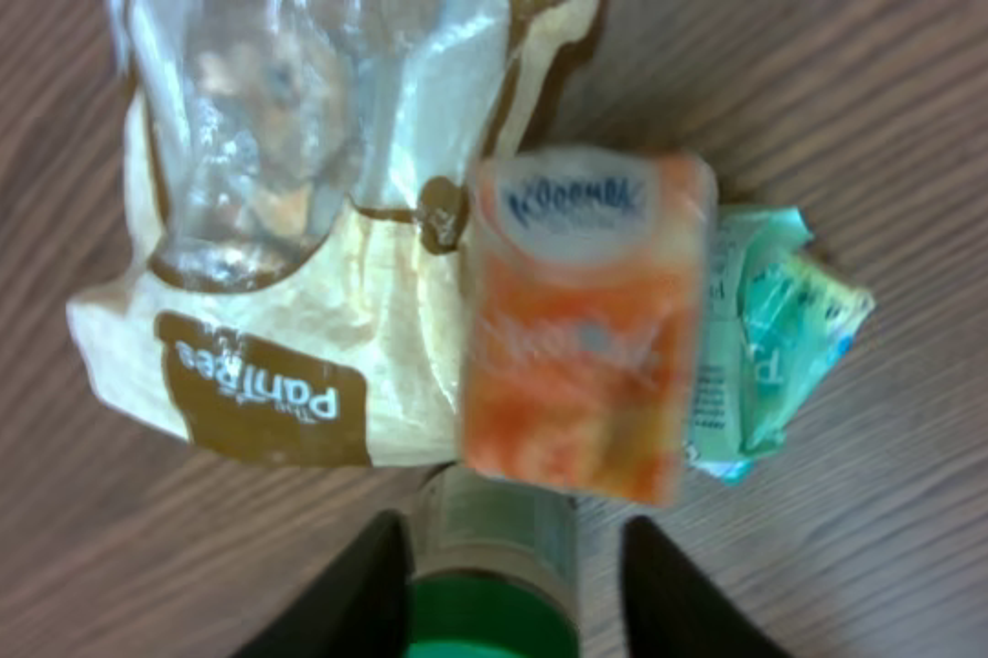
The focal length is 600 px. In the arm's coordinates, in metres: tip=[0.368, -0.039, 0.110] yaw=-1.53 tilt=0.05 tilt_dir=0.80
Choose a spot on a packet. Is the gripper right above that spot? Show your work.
Packet: pixel (590, 212)
Spot straight below the gripper: (537, 384)
Offset right in the image ≈ 0.011 m
Offset up in the image ≈ 0.041 m
Image right, in the arm's axes = (cos(yaw), sin(yaw)) = (cos(-1.53), sin(-1.53)) = (0.041, -0.999)
Image up, in the arm's axes = (-sin(yaw), cos(yaw)) = (0.999, 0.041)
Move = offset right * image right + offset up * image up = 0.011 * (0.041, -0.999) + 0.041 * (0.999, 0.041) = (0.041, -0.009) m
Target = tip + move = (0.368, -0.039) + (0.041, -0.009) = (0.409, -0.048) m
Distance to move = sqrt(0.041^2 + (-0.009)^2) = 0.042 m
Lined up (within 0.02 m)? 0.042 >= 0.02, so no
